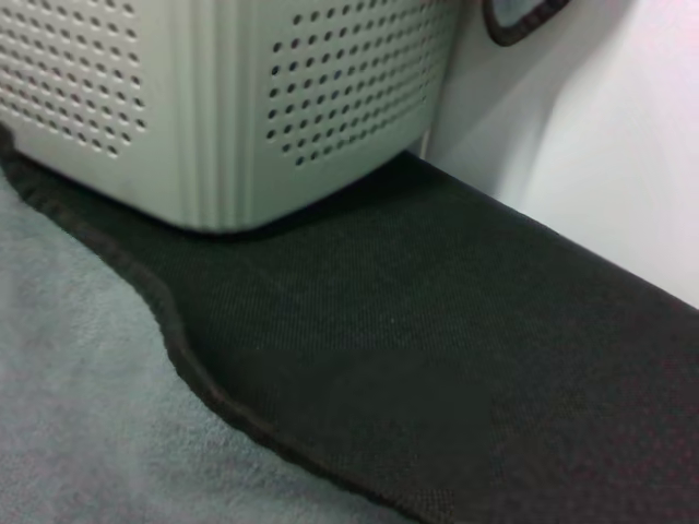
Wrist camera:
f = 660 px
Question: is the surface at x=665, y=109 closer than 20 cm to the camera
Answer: No.

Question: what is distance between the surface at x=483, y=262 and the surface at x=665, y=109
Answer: About 12.6 cm.

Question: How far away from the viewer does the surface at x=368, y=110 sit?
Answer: About 36.0 cm.

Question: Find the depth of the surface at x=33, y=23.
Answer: About 30.5 cm.

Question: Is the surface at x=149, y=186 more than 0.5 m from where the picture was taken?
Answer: No.

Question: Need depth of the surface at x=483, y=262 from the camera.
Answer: About 34.4 cm.

